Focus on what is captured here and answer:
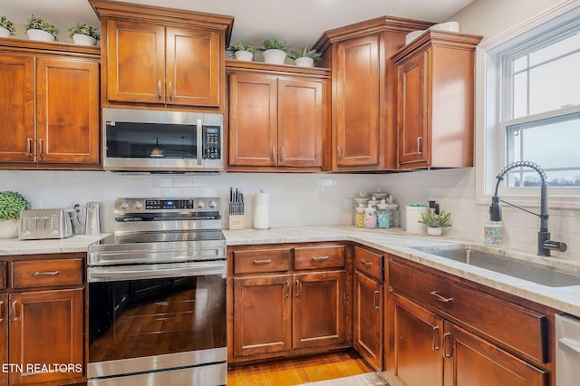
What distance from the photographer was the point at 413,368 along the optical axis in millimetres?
1719

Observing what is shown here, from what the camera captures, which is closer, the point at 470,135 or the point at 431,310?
the point at 431,310

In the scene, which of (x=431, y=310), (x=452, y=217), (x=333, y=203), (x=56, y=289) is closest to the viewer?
(x=431, y=310)

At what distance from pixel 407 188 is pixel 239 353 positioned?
1.91 metres

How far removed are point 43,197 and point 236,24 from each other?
6.55 feet

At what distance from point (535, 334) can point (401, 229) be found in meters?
1.67

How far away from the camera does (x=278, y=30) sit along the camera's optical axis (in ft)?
8.43

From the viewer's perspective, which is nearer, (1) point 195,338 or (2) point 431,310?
(2) point 431,310

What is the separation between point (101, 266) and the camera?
1.94m

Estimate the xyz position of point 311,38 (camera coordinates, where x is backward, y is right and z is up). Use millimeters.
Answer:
(-2730, 181, 1316)

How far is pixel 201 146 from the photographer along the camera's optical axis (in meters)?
2.35

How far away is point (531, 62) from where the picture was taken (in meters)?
1.92

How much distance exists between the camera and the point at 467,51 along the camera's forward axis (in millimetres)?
2125

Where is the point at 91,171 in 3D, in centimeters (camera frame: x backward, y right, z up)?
(-253, -156, 17)

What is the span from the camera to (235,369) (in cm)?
226

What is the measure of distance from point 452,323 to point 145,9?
2.65m

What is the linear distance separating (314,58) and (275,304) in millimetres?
2026

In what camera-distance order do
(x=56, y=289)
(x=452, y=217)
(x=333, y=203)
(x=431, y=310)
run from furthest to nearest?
1. (x=333, y=203)
2. (x=452, y=217)
3. (x=56, y=289)
4. (x=431, y=310)

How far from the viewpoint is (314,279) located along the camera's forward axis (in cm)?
231

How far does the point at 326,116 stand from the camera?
106 inches

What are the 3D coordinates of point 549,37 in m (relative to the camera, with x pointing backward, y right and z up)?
(-1.79, 1.45, 0.87)

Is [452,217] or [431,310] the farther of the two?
[452,217]

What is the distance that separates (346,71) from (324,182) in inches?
39.5
